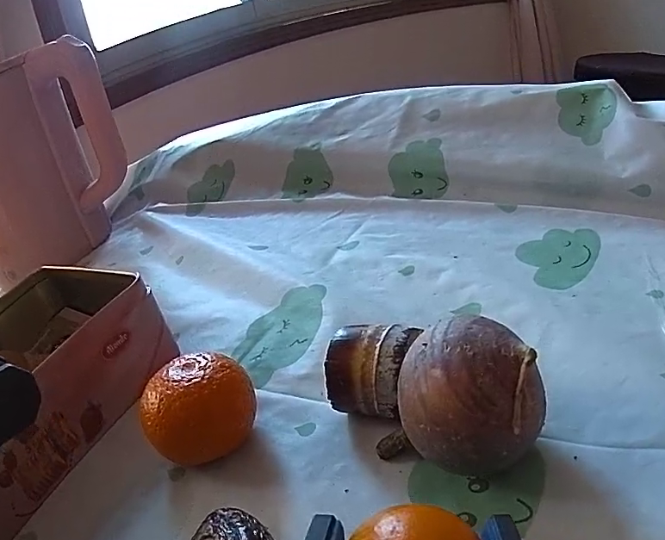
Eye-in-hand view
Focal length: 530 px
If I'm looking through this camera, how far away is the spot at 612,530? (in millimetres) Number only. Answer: 122
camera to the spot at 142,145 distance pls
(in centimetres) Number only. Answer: 123.7
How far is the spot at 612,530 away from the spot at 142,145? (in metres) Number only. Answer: 1.306
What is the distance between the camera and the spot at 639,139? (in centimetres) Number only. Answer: 28.7
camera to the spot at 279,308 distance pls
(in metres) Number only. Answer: 0.276
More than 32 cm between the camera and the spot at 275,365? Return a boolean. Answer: false
